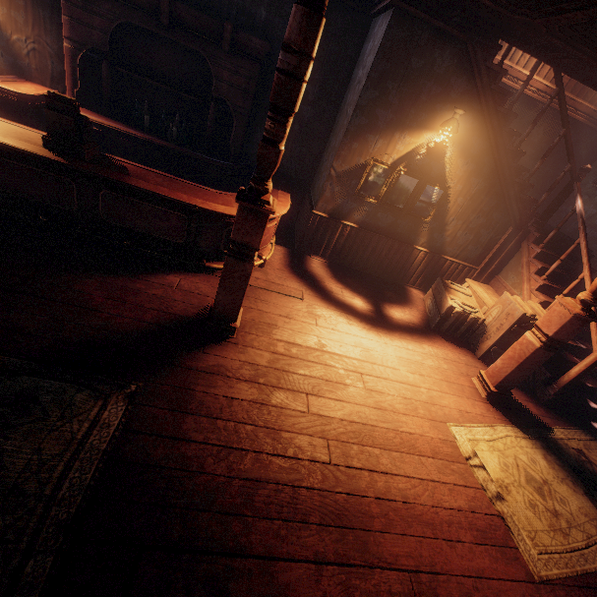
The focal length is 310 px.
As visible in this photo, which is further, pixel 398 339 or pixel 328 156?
pixel 328 156

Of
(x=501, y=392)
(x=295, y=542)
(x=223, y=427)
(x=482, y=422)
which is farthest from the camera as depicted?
(x=501, y=392)

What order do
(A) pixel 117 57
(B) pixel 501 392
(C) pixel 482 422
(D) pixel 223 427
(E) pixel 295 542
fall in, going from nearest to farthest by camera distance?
(E) pixel 295 542
(D) pixel 223 427
(C) pixel 482 422
(B) pixel 501 392
(A) pixel 117 57

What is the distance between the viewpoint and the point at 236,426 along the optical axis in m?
2.88

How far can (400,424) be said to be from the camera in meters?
3.59

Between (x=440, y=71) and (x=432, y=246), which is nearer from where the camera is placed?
(x=440, y=71)

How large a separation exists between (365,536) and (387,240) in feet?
15.8

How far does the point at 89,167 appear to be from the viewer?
3747mm

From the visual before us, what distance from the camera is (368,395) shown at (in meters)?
3.77

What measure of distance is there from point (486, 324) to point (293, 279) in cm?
338

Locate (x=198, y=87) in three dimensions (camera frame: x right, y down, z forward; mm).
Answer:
(-1791, -3764, 5651)

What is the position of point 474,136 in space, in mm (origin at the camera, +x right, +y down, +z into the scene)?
(2816, -2594, 5102)

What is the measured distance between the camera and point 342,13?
518 cm

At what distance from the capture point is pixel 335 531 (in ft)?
8.11

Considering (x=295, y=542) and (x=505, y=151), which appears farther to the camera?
(x=505, y=151)

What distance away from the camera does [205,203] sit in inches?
161

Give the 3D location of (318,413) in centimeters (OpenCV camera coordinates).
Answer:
(21, 122, 331)

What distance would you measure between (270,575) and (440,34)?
248 inches

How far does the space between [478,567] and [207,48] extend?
735 centimetres

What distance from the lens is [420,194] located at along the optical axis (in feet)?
18.3

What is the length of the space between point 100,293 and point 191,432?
6.59 feet

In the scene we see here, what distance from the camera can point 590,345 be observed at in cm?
550

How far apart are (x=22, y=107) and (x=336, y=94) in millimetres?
5281
